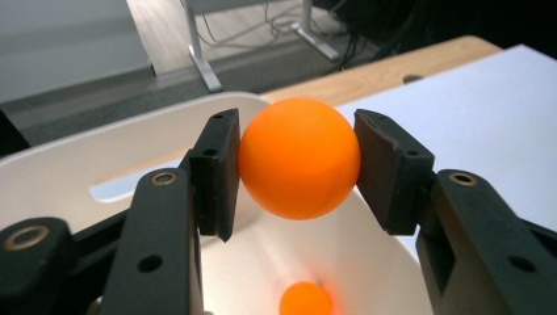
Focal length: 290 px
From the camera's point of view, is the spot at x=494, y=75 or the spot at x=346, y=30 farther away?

The spot at x=346, y=30.

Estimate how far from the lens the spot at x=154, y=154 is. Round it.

20 cm.

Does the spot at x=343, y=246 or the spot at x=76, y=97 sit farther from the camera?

The spot at x=76, y=97.

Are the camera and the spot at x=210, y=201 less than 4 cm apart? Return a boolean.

False

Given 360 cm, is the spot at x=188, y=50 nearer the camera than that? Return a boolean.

True

